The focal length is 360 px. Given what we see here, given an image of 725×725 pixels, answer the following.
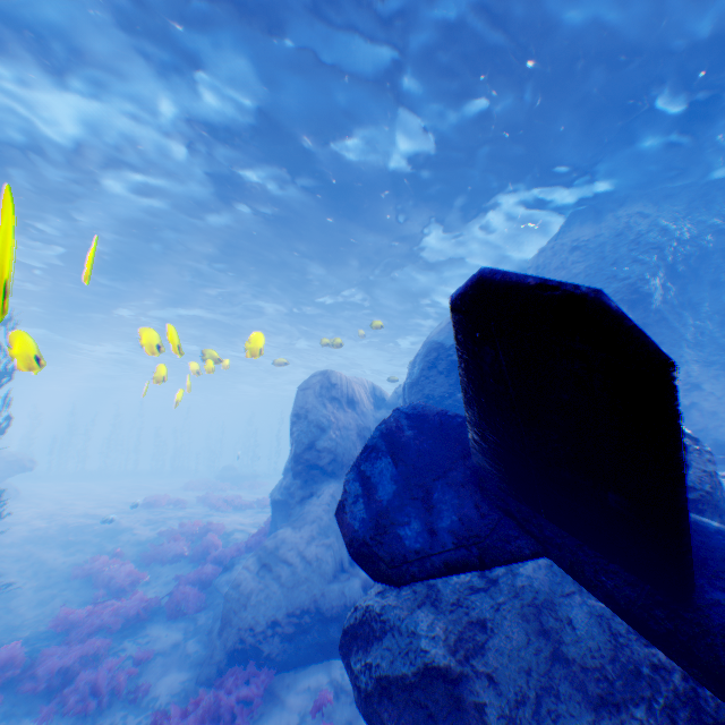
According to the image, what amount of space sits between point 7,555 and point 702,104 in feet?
87.3

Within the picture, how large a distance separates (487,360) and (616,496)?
1038mm

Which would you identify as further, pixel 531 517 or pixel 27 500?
pixel 27 500

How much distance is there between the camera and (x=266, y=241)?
54.0 feet

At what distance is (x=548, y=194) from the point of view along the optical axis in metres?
12.9

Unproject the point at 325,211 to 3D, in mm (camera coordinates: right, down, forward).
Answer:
(-1443, -5925, 14203)

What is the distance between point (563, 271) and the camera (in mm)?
12156

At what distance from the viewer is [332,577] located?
892 cm

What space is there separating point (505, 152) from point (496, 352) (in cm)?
1199

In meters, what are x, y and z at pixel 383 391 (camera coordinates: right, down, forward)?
(0.90, 1.24, 15.57)

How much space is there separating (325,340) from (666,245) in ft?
37.6

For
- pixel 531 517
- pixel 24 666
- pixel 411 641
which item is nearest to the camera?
pixel 531 517

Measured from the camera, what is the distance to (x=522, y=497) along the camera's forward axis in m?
3.05

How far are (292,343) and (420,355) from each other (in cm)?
2212

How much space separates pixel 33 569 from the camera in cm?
1304

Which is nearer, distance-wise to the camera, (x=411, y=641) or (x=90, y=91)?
(x=411, y=641)

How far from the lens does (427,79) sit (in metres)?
9.05

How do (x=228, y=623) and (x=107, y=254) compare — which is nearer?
(x=228, y=623)

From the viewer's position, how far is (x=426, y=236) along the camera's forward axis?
618 inches

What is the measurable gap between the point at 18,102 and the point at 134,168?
292 cm

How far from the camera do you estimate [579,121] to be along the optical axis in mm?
10086

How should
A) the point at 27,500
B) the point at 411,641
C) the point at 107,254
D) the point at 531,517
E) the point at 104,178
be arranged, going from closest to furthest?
the point at 531,517 < the point at 411,641 < the point at 104,178 < the point at 107,254 < the point at 27,500

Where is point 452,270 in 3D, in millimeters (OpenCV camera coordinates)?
(4619, -4736, 18594)
